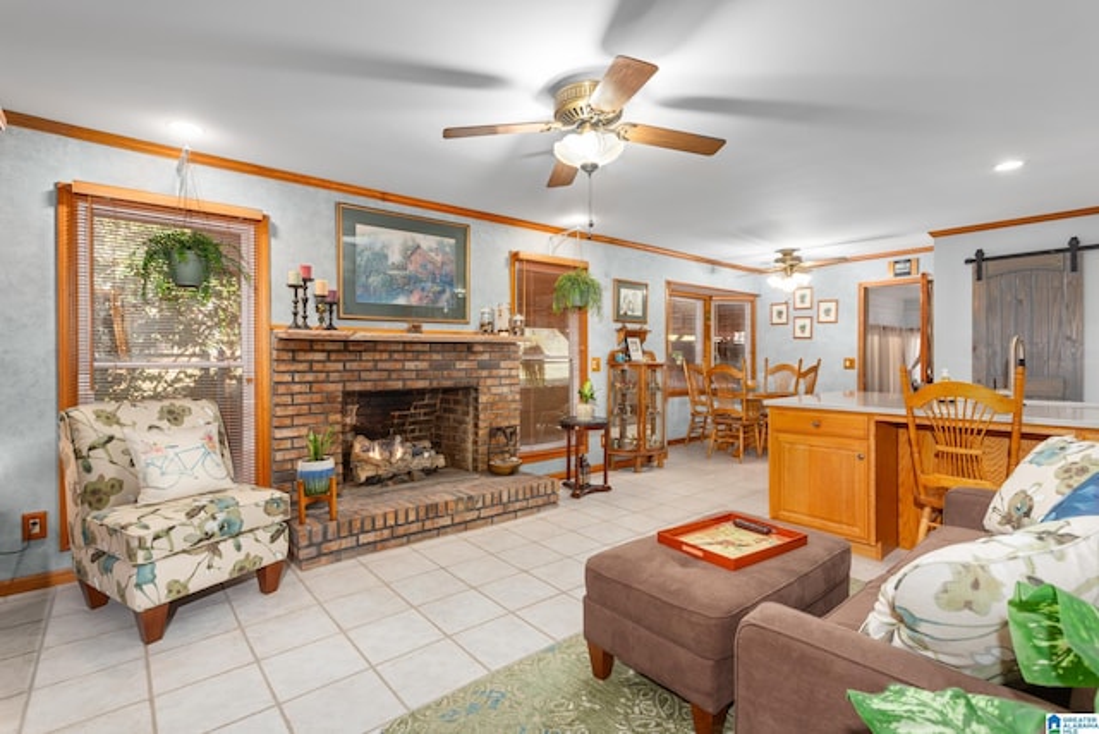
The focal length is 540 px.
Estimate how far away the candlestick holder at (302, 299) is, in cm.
344.5
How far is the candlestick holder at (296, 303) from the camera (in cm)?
340.9
